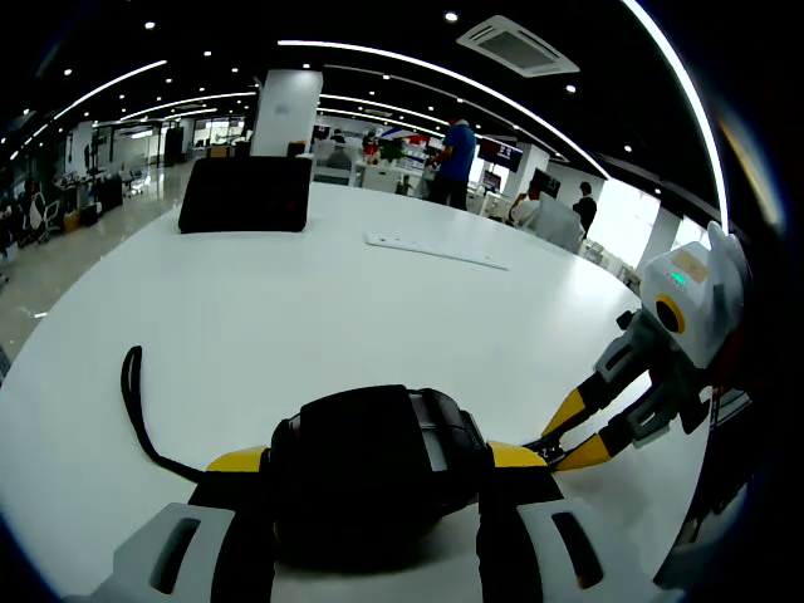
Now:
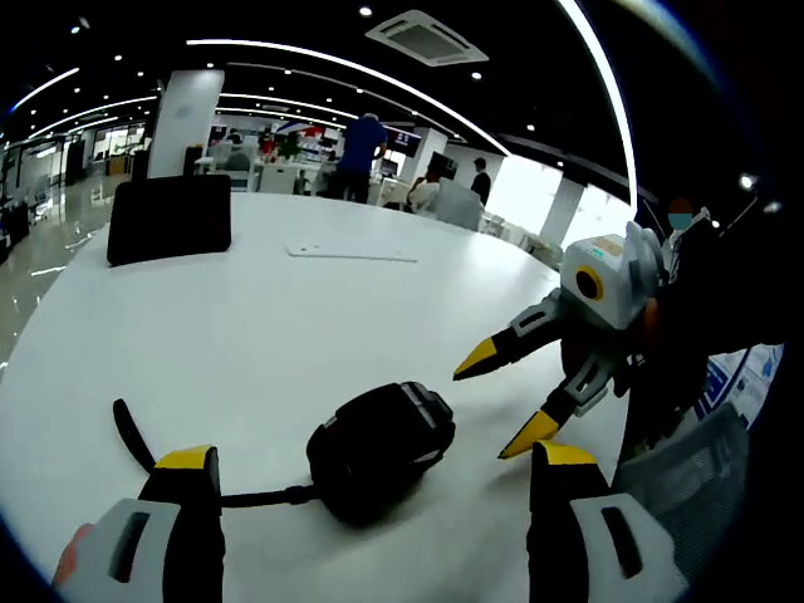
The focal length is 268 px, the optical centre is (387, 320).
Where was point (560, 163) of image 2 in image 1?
[658, 191]
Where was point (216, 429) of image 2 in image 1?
[217, 399]
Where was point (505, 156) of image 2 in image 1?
[605, 179]
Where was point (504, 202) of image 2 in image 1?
[606, 231]
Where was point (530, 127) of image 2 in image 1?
[628, 148]
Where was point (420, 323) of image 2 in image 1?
[497, 335]
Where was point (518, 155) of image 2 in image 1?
[617, 178]
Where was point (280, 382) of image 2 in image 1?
[307, 368]
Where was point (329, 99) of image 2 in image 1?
[431, 108]
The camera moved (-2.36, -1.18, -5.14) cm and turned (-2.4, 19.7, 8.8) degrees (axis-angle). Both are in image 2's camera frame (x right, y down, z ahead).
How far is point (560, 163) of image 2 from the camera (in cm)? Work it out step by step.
In image 1: (658, 191)
Lens distortion: too large to triangulate
Depth by eye ≈ 425.6 cm
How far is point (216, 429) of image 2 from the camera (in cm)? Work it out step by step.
In image 1: (217, 399)
Lens distortion: too large to triangulate
Depth by eye ≈ 15.6 cm
